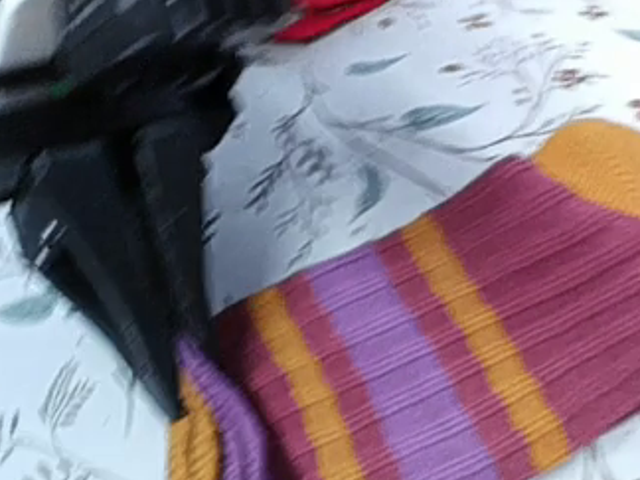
1. distance camera point [524, 34]
[millimeters] Just the number.
275
2. Depth comparison between point [506, 143] and point [530, 0]: which is farther?
point [530, 0]
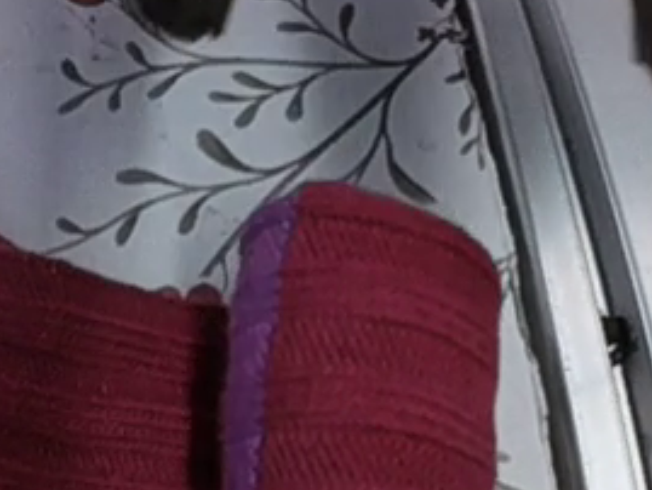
3. distance camera point [476, 78]
[millimeters] Just the number.
158
4. Depth comparison between point [490, 120] and point [81, 425]: which is farther?
point [490, 120]
